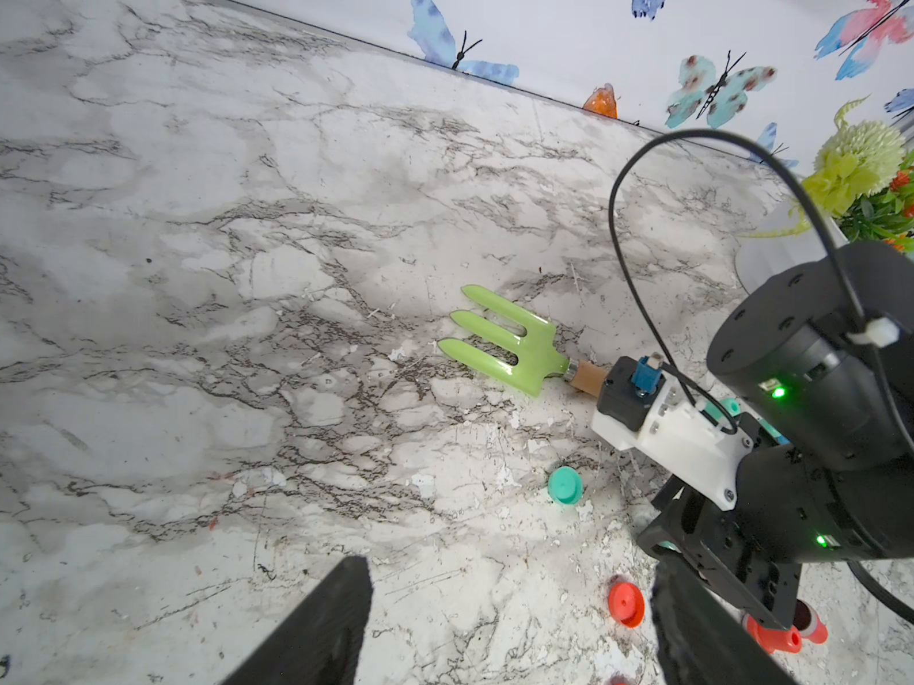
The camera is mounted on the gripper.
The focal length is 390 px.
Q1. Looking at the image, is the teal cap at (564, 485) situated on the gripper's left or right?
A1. right

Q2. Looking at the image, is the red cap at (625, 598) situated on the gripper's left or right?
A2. right

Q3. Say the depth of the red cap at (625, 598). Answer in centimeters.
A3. 28.4

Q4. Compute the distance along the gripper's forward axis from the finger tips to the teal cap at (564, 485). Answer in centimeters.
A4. 16.0

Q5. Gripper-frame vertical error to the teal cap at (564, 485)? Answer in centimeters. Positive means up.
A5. -13.2

